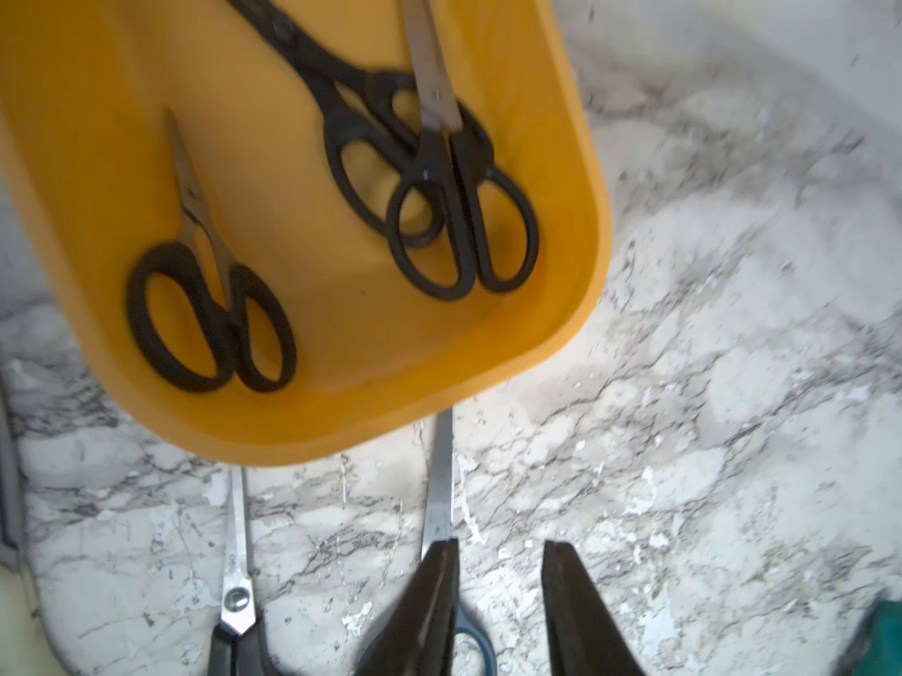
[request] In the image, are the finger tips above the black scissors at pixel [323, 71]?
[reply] No.
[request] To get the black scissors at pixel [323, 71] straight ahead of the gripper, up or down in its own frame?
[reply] It's up in the gripper's frame.
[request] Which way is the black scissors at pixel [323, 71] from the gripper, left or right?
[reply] Should be left.
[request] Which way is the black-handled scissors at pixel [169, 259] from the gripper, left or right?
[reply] Should be left.
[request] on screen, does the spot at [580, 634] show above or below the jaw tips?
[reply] The spot at [580, 634] appears below the jaw tips in the shot.
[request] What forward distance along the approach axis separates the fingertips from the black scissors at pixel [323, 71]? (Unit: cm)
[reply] It's 13.8cm.
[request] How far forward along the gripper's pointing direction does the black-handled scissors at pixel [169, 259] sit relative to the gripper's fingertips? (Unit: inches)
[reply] Roughly 2.6in ahead of the tips.
